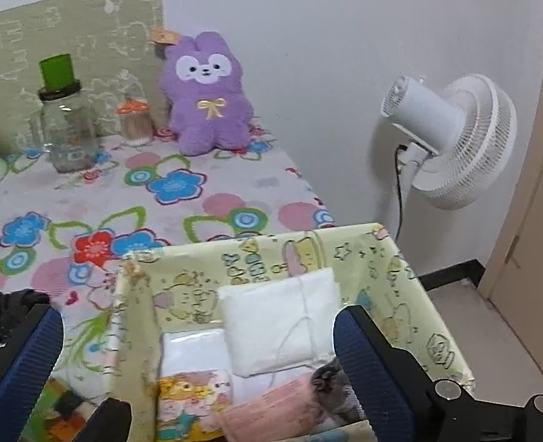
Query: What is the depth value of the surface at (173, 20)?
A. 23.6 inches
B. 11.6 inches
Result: A
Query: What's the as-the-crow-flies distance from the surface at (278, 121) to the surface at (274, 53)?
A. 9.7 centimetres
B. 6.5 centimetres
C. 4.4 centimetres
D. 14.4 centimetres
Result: D
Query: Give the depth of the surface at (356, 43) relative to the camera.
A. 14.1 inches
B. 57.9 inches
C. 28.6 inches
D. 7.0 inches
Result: C
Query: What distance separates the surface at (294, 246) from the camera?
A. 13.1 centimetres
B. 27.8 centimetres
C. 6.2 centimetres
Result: B
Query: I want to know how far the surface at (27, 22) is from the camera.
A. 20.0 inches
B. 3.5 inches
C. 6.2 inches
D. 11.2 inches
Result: A
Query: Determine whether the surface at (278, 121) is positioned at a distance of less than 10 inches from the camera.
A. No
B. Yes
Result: A
